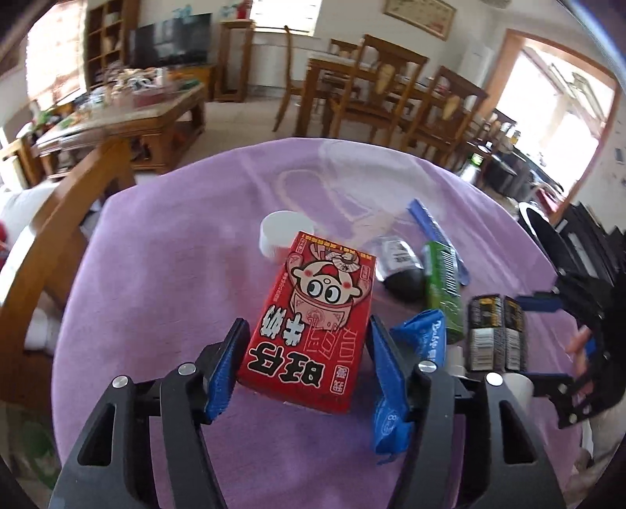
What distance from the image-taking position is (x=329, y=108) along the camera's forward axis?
1.793m

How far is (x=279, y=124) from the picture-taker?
75.20 inches

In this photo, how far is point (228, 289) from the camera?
5.43 inches

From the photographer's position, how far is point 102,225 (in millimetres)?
139

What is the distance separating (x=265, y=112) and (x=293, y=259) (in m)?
2.703

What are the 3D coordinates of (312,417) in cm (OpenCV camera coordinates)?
(0.0, 8.1, 10.2)

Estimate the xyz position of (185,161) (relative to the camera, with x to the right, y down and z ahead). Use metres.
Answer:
(-0.907, -0.672, 1.478)

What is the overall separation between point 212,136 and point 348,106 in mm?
1145

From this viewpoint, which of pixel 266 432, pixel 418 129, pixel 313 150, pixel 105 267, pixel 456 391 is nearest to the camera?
pixel 456 391

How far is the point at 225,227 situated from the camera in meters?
0.166

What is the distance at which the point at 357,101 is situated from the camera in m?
1.400

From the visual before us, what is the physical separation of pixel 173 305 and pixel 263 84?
3404mm

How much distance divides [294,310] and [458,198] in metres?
0.260

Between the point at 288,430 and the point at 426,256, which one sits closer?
the point at 288,430

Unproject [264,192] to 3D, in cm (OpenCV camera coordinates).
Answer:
(-4.1, -5.2, 19.6)

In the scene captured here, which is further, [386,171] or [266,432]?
[386,171]

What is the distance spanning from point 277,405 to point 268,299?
0.055 metres

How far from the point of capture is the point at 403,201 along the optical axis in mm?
228

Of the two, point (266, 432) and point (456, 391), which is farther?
point (266, 432)

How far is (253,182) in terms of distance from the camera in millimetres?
201

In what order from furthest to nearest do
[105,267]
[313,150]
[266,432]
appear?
[313,150]
[105,267]
[266,432]

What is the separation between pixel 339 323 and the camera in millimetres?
101

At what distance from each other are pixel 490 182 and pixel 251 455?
141.28 inches
